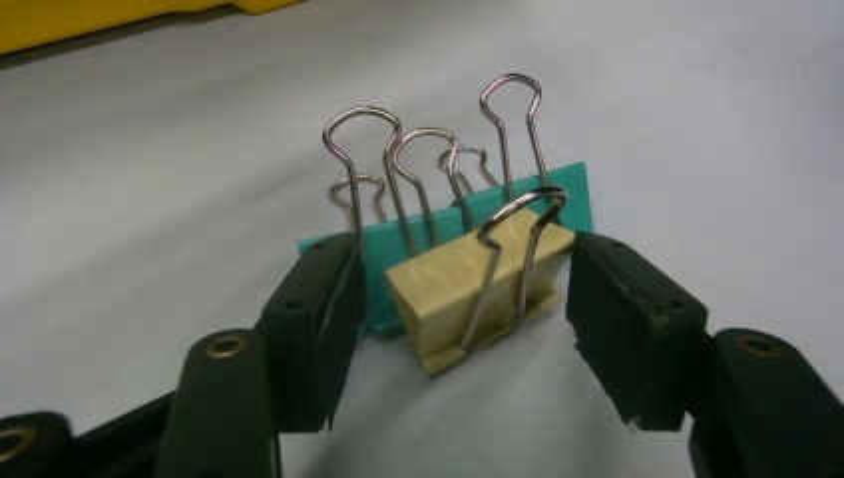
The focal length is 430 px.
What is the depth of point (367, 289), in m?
0.10
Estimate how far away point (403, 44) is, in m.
0.19
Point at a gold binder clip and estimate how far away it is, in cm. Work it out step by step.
Location: (476, 283)
Opposite edges: (407, 325), (572, 233)
Apparent span = √((572 − 407)² + (325 − 233)²) = 189 px
Actual span ≈ 4.0 cm
Depth = focal length × actual span / apparent span = 430 × 4.0 / 189 = 9.1 cm
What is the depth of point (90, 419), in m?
0.10
